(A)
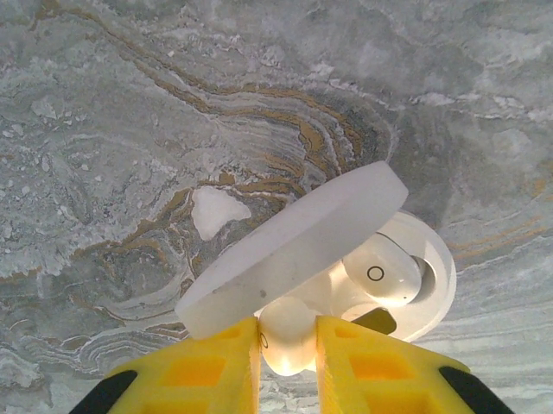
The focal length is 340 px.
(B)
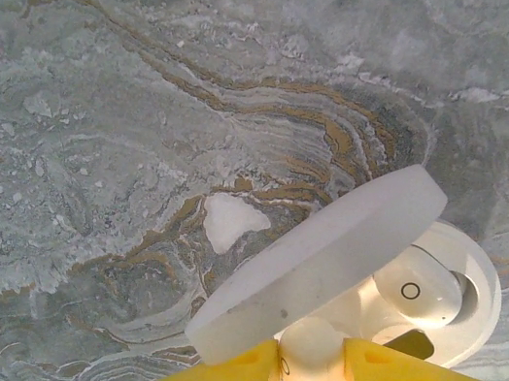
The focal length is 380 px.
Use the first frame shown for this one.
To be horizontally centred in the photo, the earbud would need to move left.
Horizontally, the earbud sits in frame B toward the right.
